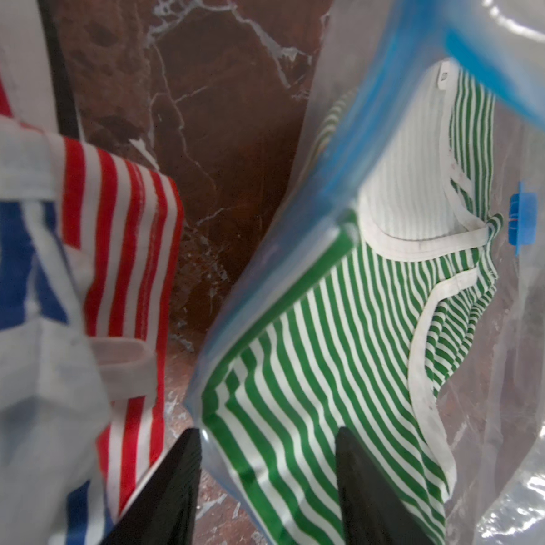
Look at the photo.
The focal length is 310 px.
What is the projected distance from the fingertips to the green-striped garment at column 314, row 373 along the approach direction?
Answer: Close to 2.2 inches.
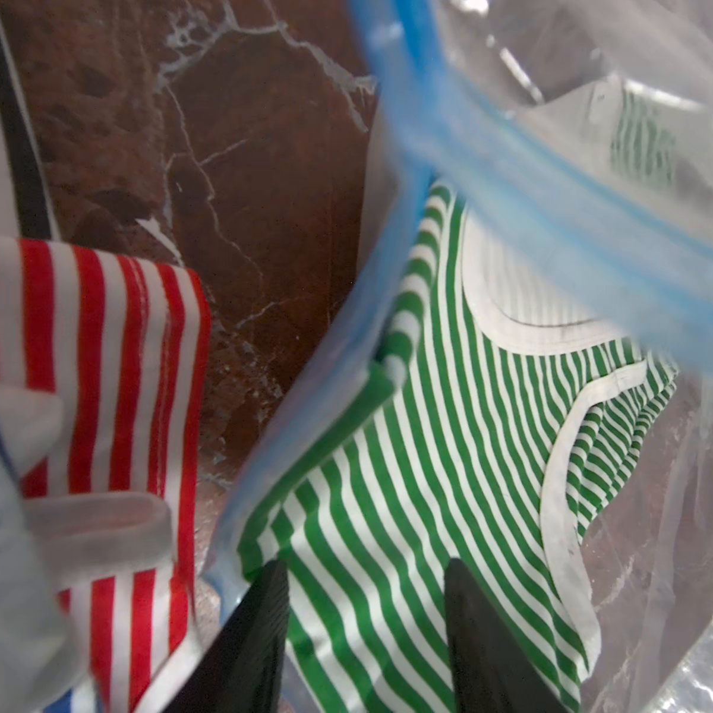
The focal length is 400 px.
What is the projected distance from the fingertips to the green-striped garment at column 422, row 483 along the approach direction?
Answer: Close to 2.2 inches.
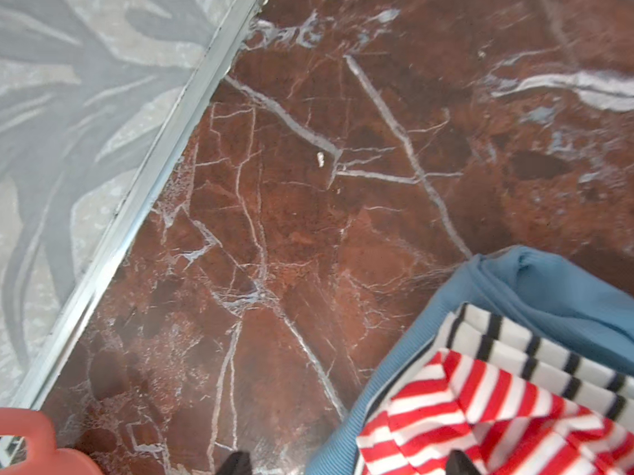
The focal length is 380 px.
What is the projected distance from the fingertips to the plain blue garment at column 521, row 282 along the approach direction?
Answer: Close to 3.7 inches.
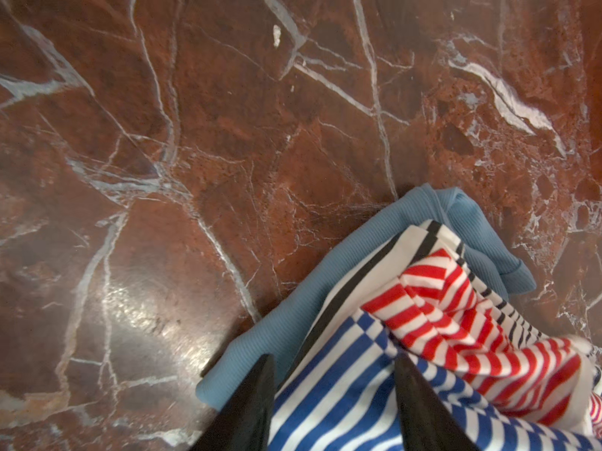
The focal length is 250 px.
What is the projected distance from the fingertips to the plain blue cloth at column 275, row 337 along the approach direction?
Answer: Close to 1.2 inches.
